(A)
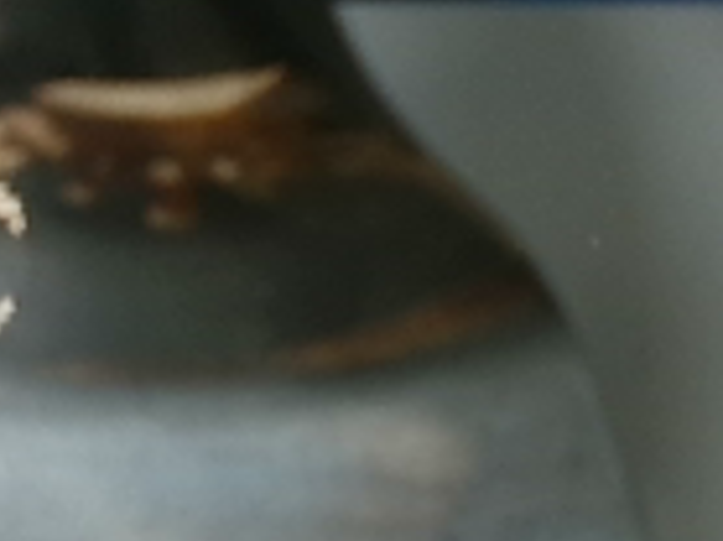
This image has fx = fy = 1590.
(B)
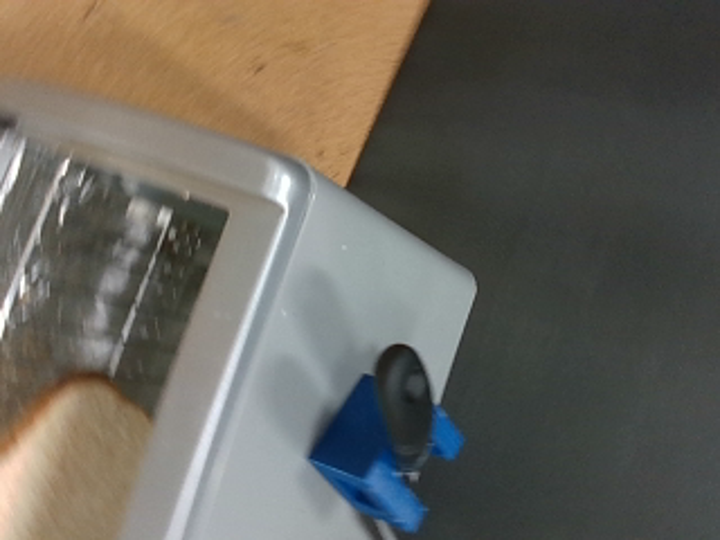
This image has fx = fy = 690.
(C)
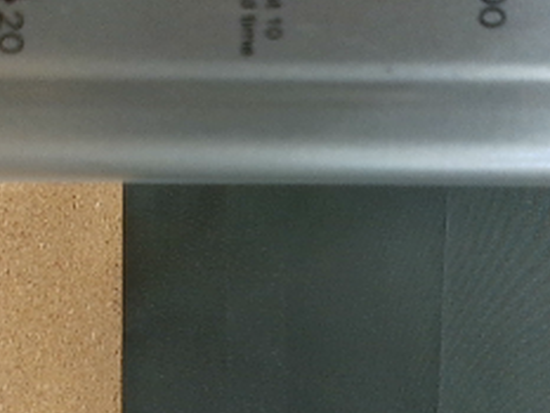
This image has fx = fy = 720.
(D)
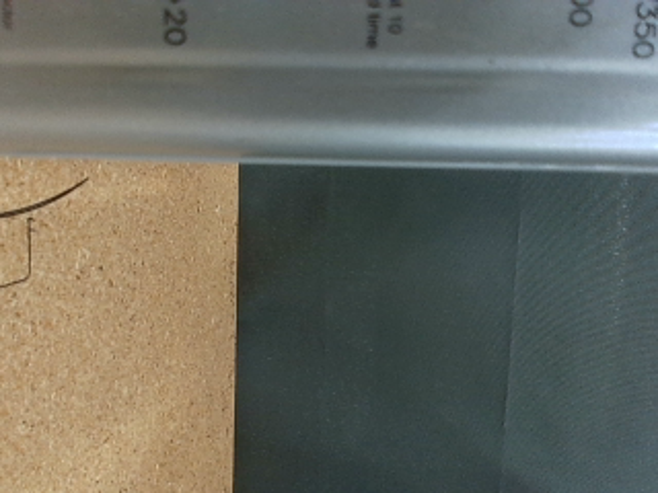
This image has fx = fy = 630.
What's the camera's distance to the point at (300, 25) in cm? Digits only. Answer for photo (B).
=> 58.4
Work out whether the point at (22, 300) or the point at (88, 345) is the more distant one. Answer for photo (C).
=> point at (88, 345)
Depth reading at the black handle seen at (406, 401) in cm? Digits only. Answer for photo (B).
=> 24.8
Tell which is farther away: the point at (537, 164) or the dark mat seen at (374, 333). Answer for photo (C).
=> dark mat seen at (374, 333)
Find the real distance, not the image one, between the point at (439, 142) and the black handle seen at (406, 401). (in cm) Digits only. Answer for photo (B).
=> 44.8
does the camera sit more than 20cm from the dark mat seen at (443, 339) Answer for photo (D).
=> yes
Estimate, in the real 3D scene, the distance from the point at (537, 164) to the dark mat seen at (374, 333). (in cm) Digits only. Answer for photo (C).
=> 35.7
